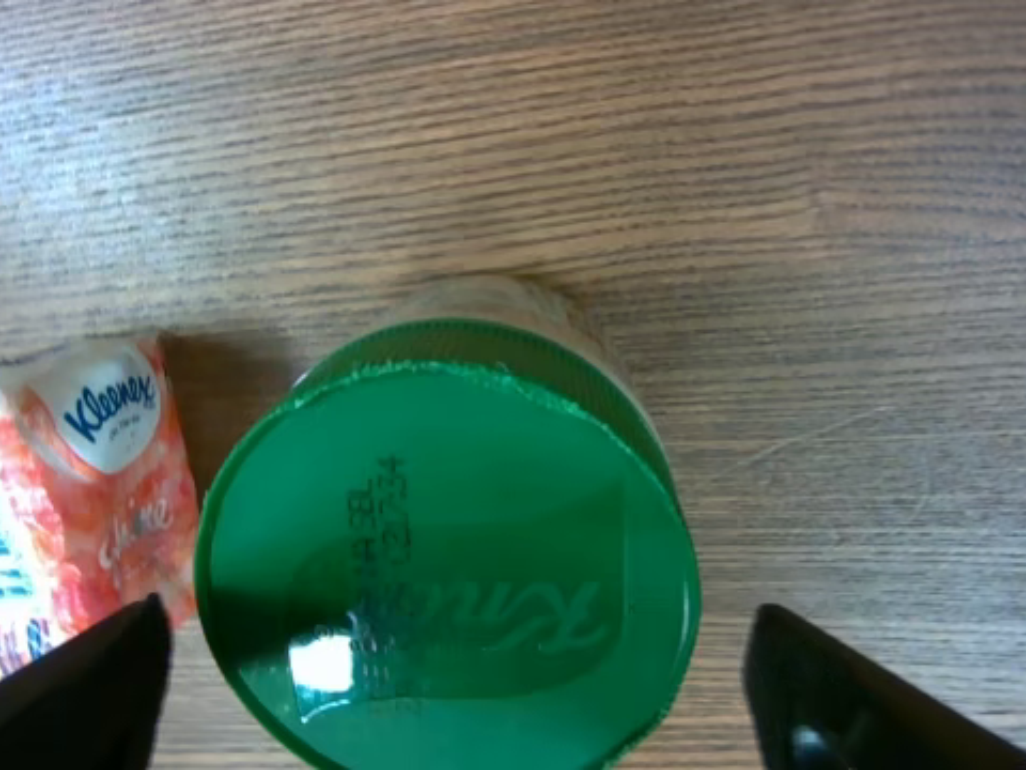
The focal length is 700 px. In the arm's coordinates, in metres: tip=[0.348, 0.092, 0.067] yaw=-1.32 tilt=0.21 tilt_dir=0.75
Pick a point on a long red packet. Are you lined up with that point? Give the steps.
Long red packet: pixel (43, 430)
Going straight down, the gripper lands at: (455, 637)
Gap right in the image ≈ -0.080 m
Gap up in the image ≈ 0.016 m
Image right, in the arm's axes = (cos(yaw), sin(yaw)) = (cos(-1.32), sin(-1.32)) = (0.248, -0.969)
Image up, in the arm's axes = (-sin(yaw), cos(yaw)) = (0.969, 0.248)
Move = gap right × image right + gap up × image up = -0.080 × (0.248, -0.969) + 0.016 × (0.969, 0.248) = (-0.004, 0.081) m
New position = tip + move = (0.348, 0.092) + (-0.004, 0.081) = (0.344, 0.173) m
Distance to move = √((-0.004)² + 0.081²) = 0.081 m
Lined up (within 0.02 m)? 0.081 ≥ 0.02, so no
